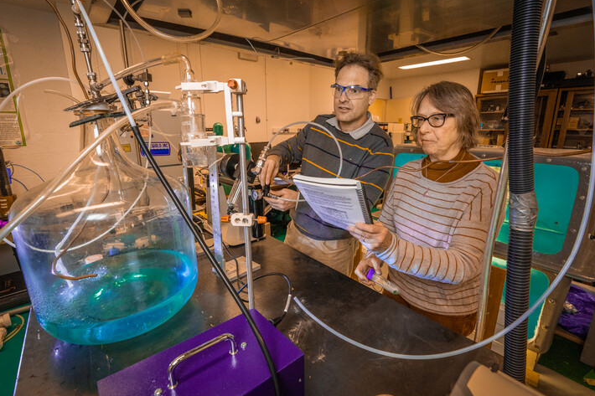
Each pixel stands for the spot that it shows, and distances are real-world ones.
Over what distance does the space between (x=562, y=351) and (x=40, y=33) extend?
189 inches

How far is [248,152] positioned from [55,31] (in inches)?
94.0

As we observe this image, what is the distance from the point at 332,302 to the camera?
810 millimetres

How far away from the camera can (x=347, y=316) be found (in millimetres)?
751

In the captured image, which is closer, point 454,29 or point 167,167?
point 454,29

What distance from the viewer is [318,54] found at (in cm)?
302

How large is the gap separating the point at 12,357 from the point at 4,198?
115 centimetres

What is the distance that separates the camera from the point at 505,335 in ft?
1.54

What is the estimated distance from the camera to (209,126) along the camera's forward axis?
12.4 feet

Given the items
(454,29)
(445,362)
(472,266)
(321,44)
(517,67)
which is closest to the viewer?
(517,67)

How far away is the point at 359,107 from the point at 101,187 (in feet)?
3.90

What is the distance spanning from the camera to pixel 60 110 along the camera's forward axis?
2486 mm

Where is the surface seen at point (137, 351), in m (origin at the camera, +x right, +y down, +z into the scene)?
(-0.38, 0.36, 0.64)

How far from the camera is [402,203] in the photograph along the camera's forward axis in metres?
1.14

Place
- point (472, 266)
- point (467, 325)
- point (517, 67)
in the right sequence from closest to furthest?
point (517, 67) → point (472, 266) → point (467, 325)

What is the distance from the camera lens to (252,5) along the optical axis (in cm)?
166

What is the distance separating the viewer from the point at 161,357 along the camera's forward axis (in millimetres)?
477

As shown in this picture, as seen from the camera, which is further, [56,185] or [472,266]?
[472,266]

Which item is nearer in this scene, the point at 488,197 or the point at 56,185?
the point at 56,185

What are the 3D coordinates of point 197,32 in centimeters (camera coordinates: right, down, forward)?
(-86, -144, 233)

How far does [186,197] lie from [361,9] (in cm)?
158

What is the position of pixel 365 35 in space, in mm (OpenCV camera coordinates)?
(555, -1317, 2161)

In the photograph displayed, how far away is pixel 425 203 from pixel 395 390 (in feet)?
2.29
